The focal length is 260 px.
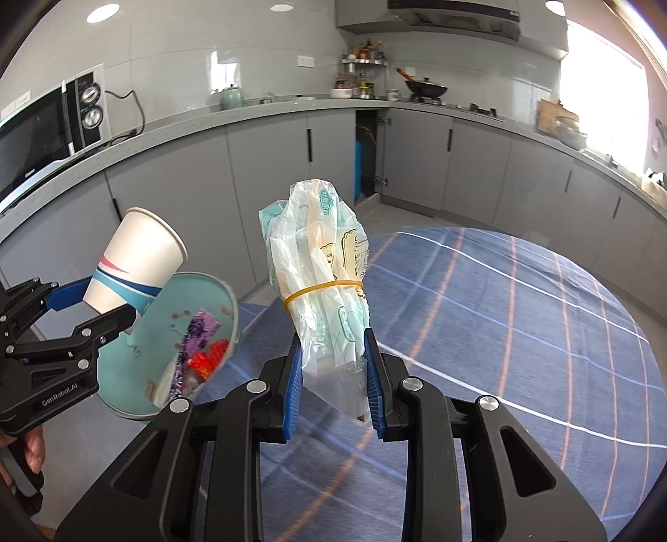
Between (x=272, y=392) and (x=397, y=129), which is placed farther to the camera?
(x=397, y=129)

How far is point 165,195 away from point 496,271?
77.0cm

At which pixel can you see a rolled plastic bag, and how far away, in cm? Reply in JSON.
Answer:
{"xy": [321, 267], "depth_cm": 12.9}

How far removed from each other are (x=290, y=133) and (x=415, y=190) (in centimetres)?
108.0

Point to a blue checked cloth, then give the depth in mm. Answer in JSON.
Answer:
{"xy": [520, 334], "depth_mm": 214}

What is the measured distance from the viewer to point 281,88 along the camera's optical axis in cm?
133.2

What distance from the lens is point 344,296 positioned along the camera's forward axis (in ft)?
0.397

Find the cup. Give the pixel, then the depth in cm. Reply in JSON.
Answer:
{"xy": [133, 259], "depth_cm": 14.8}

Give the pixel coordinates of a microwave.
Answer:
[38,129]

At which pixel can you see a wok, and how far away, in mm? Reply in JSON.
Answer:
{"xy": [425, 89], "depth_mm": 1329}

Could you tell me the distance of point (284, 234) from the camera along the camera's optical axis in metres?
0.141

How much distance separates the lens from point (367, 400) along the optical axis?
102 mm

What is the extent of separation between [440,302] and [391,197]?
1688 millimetres

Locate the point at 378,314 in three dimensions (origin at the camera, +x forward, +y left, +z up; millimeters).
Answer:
(241, -47, -39)

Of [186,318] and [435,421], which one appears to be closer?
[435,421]

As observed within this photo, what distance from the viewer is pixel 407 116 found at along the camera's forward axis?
138.0 cm

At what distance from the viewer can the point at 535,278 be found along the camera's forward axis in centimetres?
27.5

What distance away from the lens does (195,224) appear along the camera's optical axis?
71.1 centimetres

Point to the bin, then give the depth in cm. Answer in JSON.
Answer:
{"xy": [154, 334], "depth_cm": 33.3}

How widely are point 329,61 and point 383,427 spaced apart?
7.347 feet

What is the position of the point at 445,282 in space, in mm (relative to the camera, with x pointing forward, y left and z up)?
(276, -134, -10)

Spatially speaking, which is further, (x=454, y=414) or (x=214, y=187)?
(x=214, y=187)

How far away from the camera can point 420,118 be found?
4.400 ft
